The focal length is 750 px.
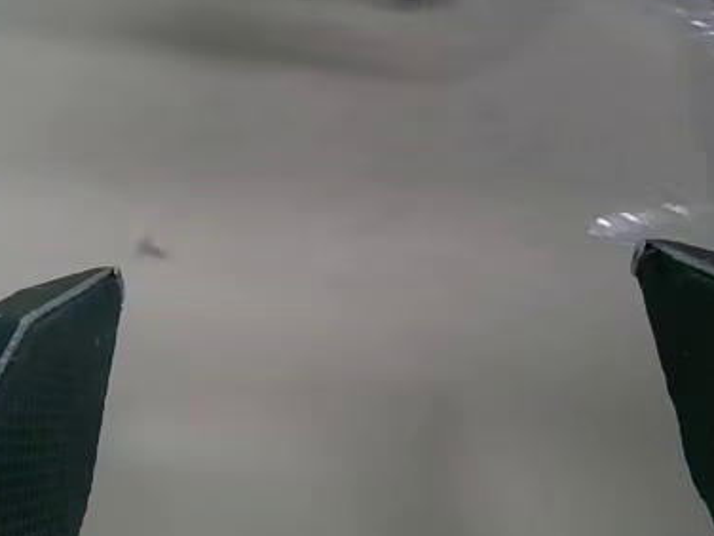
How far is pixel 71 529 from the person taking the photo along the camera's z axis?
0.080m

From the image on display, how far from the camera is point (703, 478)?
0.289 ft

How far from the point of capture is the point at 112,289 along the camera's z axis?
0.097 m

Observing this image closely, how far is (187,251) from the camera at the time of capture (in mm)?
188

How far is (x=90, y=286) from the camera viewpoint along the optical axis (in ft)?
0.295

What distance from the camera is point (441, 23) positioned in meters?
0.251

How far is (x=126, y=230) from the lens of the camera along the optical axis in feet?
0.634

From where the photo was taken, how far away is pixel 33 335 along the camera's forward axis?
72mm

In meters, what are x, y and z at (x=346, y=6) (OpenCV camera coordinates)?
(-0.004, -0.090, 0.256)

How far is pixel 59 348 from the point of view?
0.257 ft
